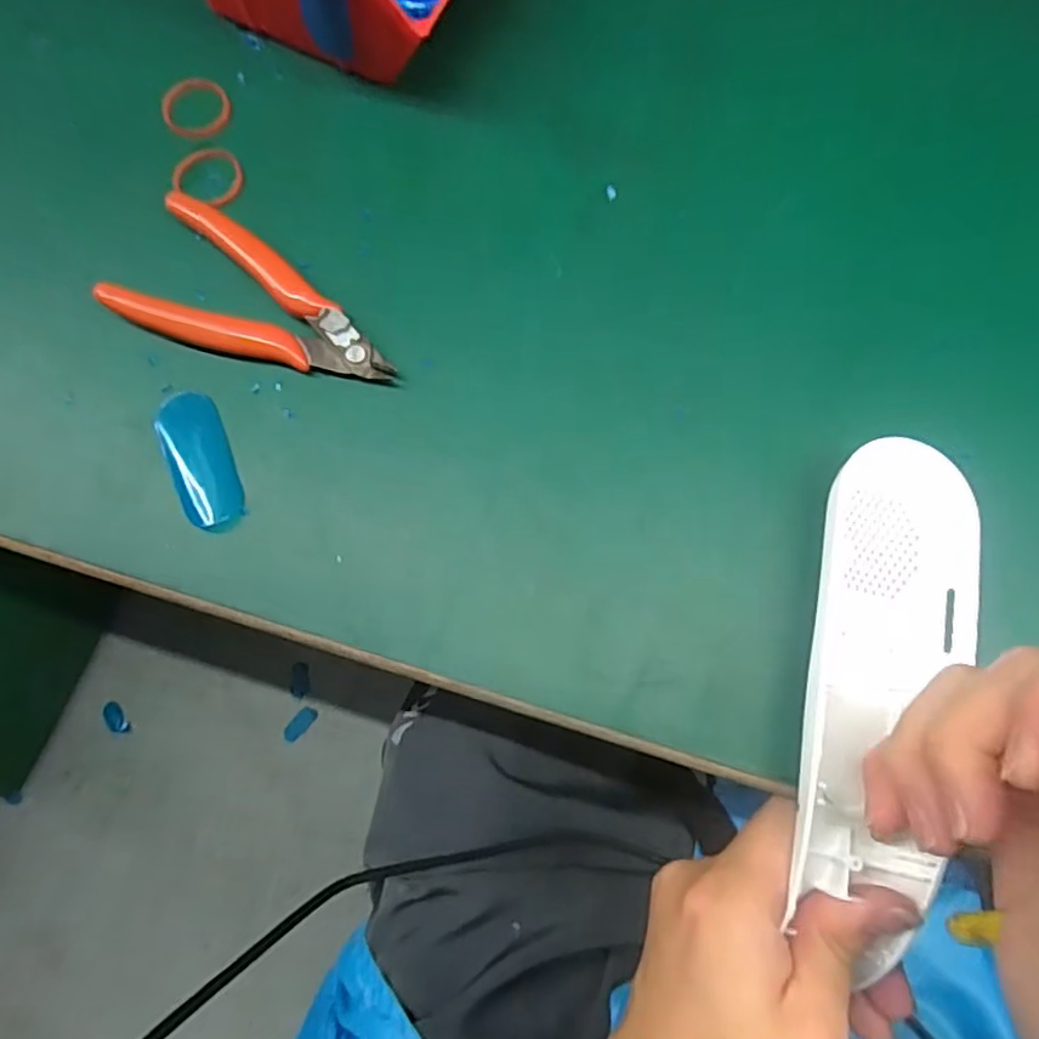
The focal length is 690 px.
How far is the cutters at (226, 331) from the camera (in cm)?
27.7
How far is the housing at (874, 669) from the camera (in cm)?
23.1
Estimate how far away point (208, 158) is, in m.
0.294
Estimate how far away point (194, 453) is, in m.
0.269
